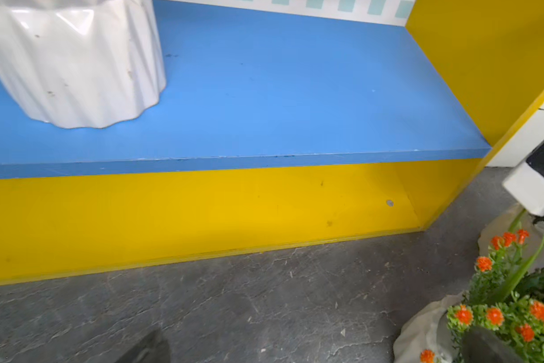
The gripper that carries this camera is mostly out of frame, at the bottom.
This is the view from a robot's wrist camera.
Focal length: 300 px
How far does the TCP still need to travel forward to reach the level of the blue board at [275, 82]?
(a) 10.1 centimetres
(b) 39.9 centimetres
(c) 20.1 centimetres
c

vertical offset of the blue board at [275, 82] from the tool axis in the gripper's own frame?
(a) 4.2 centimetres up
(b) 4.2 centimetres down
a

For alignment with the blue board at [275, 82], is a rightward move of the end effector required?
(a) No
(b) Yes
a

